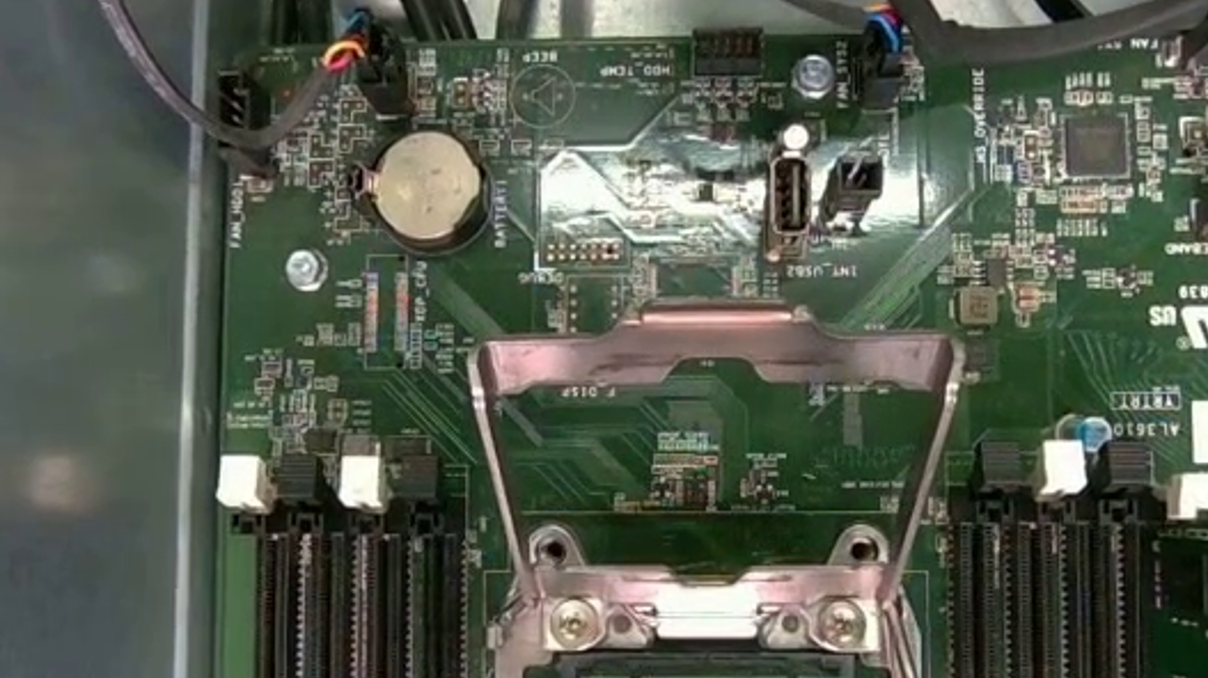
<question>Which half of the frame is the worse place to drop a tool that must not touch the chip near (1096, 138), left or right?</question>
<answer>Right.</answer>
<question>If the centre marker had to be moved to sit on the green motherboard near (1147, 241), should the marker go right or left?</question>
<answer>Right.</answer>
